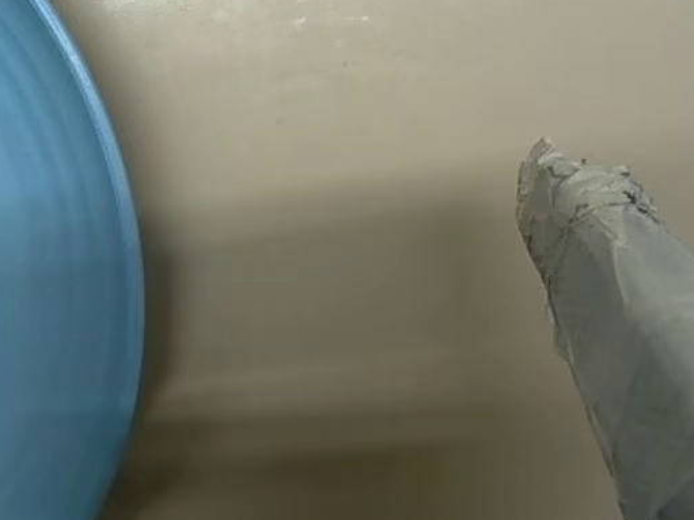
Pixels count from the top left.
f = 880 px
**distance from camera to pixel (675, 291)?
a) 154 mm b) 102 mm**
b)

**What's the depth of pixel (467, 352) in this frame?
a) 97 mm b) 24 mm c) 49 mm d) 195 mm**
d)

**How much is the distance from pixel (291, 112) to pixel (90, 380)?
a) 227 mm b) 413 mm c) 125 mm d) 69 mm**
d)

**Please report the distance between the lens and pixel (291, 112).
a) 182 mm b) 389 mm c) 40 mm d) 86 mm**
a)

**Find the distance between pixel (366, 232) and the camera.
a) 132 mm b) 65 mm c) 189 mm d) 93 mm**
c)

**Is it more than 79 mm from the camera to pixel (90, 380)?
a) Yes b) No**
a)

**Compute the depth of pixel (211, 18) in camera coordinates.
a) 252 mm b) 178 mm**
b)

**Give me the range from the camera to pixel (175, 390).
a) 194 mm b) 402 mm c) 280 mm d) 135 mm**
a)

